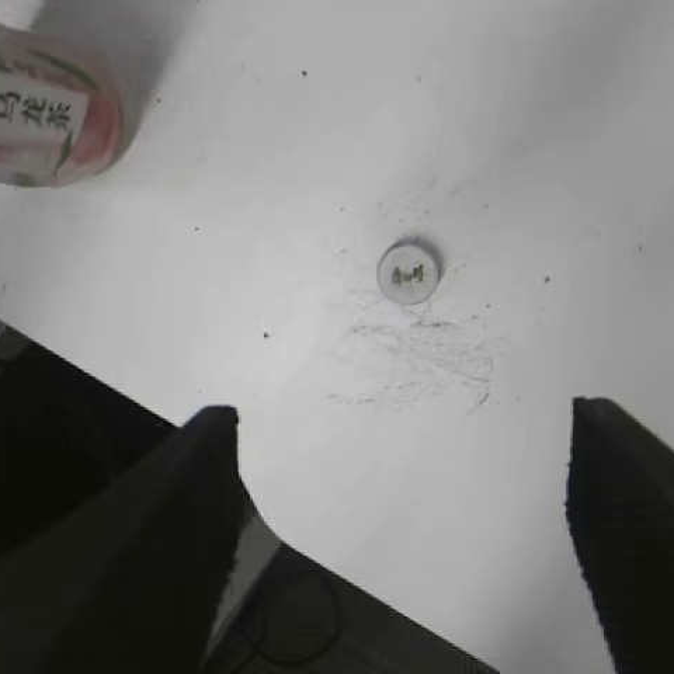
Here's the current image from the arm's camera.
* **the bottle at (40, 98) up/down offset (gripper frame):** up 3.9 cm
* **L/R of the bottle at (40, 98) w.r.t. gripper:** left
